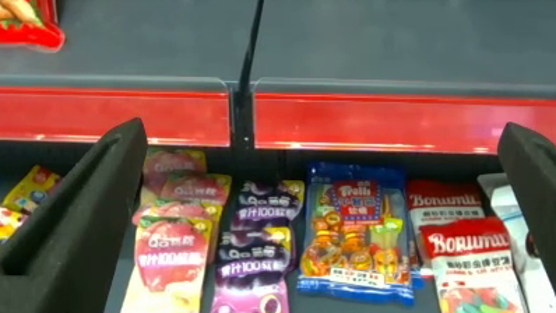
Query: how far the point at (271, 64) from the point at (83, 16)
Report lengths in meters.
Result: Approximately 0.19 m
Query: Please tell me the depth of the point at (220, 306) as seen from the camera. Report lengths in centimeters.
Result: Approximately 62 cm
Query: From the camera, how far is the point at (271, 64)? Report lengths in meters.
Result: Approximately 0.34 m
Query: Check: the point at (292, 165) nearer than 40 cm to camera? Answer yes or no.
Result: No
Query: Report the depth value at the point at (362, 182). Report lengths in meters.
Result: Approximately 0.73 m
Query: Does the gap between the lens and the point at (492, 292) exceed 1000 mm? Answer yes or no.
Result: No
